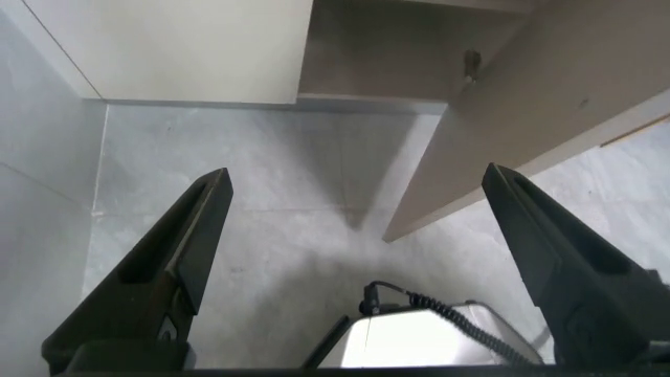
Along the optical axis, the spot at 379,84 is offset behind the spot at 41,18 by 30.3 centimetres.
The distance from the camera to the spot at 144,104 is 79.1 centimetres.
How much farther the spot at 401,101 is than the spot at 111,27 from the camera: 28.0 centimetres.
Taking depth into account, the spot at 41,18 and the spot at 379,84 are 61.0 centimetres apart.
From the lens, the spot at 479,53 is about 70.3 centimetres away.
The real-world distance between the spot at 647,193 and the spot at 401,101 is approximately 88.0 centimetres.
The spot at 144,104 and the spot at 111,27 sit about 30.3 centimetres from each other.
